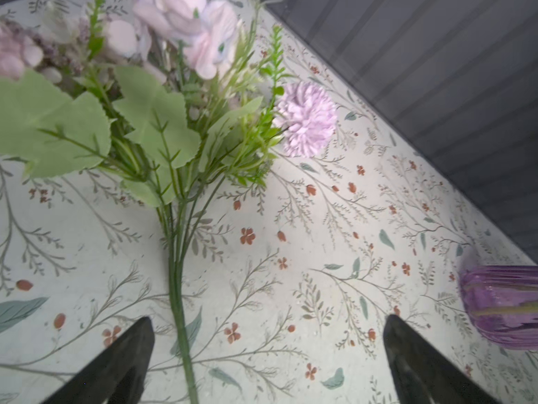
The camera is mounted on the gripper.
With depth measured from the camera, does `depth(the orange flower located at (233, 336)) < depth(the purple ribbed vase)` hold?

yes

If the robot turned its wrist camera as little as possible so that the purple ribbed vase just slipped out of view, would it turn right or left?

left

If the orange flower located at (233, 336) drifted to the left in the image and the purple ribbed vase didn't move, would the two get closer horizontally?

no

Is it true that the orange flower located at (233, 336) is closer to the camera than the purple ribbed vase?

yes

